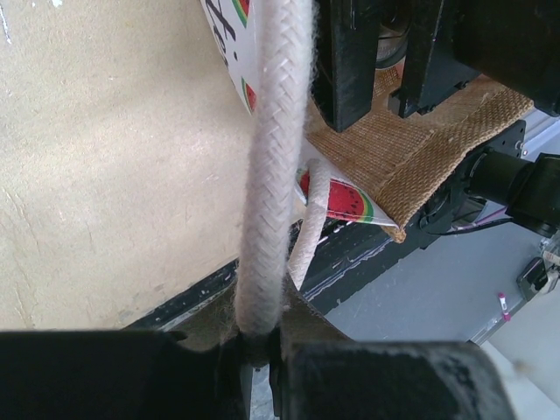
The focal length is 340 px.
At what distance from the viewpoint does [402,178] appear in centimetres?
20.2

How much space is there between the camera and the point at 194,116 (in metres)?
0.254

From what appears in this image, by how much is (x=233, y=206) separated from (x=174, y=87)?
0.365ft

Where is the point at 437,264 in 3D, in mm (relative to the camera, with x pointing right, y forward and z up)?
(241, 534, -81)

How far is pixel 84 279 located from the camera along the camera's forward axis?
0.863 feet

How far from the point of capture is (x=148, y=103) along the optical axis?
234mm

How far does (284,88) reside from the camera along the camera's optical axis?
70 mm

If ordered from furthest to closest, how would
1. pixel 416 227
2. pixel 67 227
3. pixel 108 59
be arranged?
pixel 416 227
pixel 67 227
pixel 108 59

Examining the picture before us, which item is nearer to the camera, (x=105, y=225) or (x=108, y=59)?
(x=108, y=59)

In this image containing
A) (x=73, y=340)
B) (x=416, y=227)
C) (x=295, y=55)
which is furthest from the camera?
(x=416, y=227)

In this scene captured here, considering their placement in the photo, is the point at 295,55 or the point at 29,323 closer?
the point at 295,55

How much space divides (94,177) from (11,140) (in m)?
0.050

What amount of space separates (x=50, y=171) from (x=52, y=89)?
5.2 cm

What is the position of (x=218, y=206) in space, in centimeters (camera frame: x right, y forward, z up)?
(-5.8, 29.8, 0.5)

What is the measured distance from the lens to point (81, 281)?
263 mm

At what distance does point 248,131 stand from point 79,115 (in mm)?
122

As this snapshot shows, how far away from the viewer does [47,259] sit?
24.3 centimetres

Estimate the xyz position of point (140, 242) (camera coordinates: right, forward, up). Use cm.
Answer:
(-11.7, 27.4, -2.4)

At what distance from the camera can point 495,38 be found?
0.343ft

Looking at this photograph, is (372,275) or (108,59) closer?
(108,59)

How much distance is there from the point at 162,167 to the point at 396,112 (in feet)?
0.589

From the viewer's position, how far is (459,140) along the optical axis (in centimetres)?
19.1

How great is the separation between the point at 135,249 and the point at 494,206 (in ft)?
1.819
